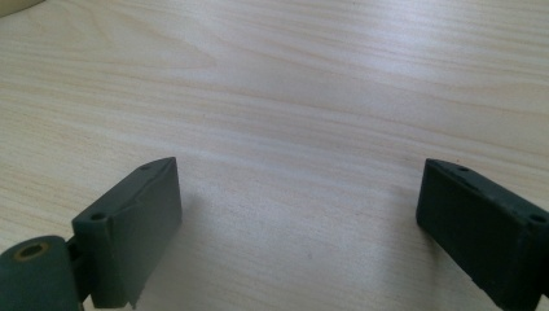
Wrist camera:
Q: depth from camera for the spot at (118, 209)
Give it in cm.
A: I'd estimate 6.2 centimeters.
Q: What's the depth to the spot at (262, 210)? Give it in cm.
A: I'd estimate 11.8 centimeters.
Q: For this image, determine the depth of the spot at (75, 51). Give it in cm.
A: It's roughly 15.8 centimeters from the lens.
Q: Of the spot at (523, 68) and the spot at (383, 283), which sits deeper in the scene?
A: The spot at (523, 68) is the farther one.
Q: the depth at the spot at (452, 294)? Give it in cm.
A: Roughly 10.3 centimeters.
